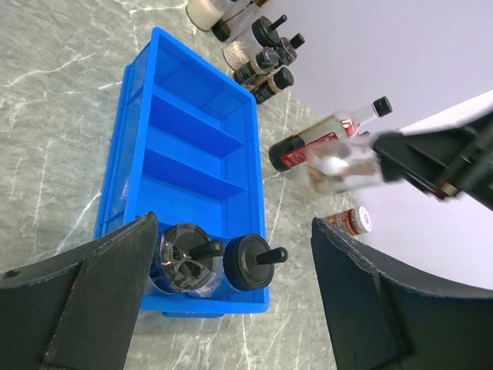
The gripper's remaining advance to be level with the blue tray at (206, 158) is 27 centimetres.
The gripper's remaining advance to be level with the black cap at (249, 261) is 7 centimetres.
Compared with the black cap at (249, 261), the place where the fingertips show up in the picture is higher.
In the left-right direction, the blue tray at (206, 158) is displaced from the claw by 6 centimetres to the left.
